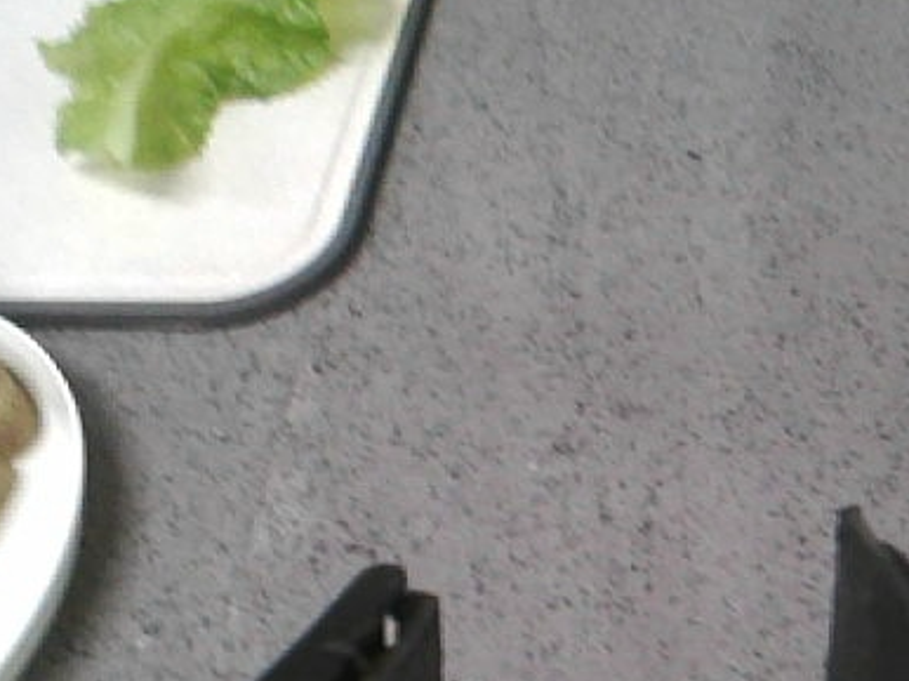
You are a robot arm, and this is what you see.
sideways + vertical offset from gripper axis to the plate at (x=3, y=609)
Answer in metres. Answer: Left 0.157 metres and down 0.101 metres.
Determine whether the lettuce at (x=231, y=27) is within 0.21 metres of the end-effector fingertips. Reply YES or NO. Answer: NO.
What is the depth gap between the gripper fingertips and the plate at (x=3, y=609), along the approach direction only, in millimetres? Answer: 154 millimetres.
